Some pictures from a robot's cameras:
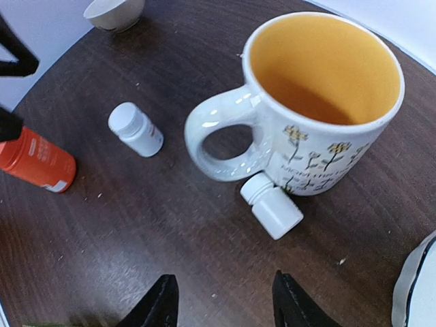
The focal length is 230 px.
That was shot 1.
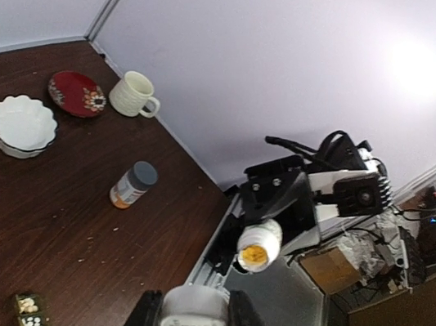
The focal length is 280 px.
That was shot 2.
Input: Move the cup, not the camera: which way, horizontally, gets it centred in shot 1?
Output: left
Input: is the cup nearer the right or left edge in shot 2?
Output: left
